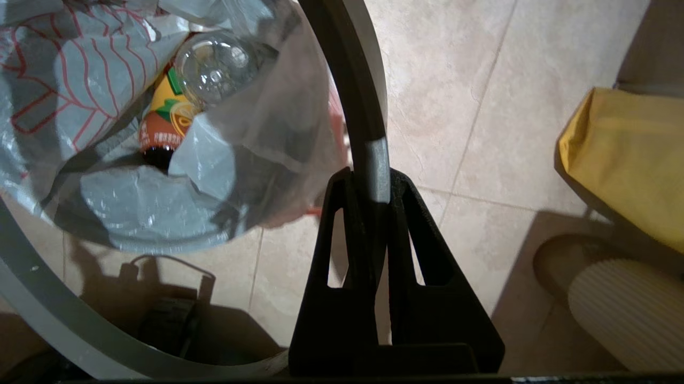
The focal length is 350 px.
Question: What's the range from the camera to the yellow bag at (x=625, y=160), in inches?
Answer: Maybe 19.2 in.

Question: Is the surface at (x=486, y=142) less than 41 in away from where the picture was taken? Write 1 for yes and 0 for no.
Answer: 1

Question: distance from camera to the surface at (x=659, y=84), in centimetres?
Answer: 57.6 cm from the camera.

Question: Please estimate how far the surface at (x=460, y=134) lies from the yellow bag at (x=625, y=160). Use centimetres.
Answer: About 23.0 cm.

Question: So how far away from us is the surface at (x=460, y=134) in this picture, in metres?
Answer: Looks like 0.569 m.

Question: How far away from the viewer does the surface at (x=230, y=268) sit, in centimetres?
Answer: 60.3 cm from the camera.

